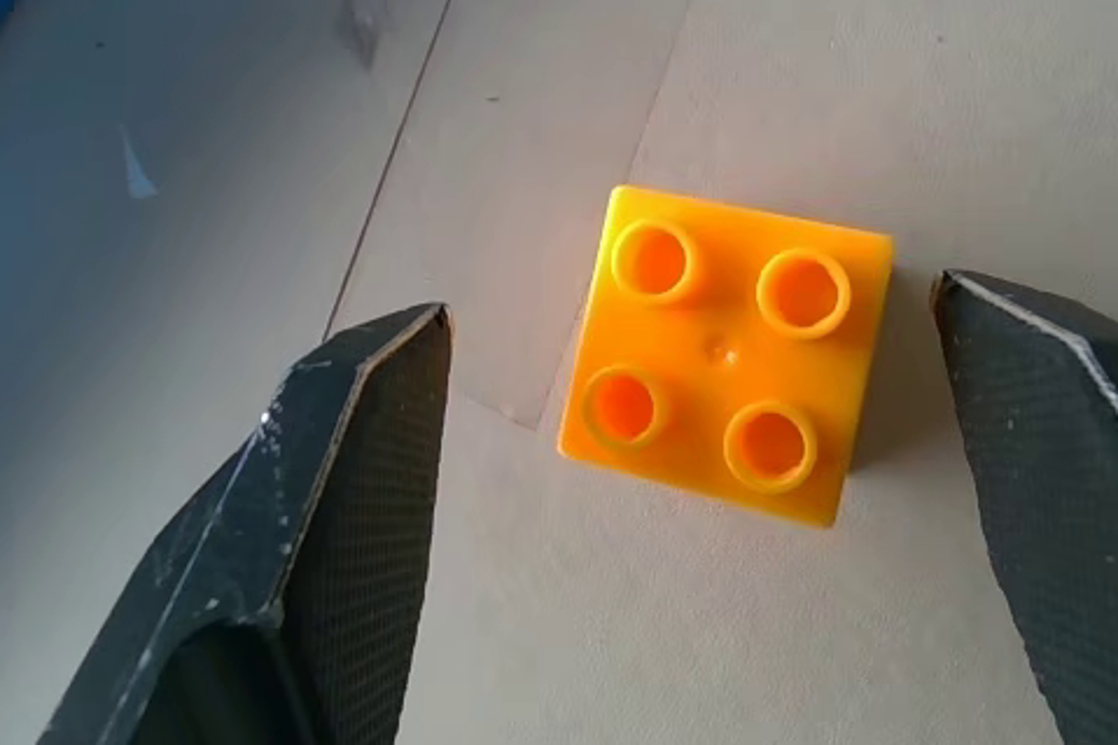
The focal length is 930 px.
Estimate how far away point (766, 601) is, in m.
0.116
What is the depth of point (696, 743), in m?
0.118
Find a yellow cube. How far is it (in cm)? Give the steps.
Pixel: (729, 337)
Edge pixels: (695, 491), (755, 211)
Apparent size = sqrt((755 - 695)^2 + (491 - 211)^2) = 286 px
True size: about 2.9 cm
Distance from the camera = focal length * true size / apparent size = 930 * 2.9 / 286 = 9.4 cm
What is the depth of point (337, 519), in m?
0.067
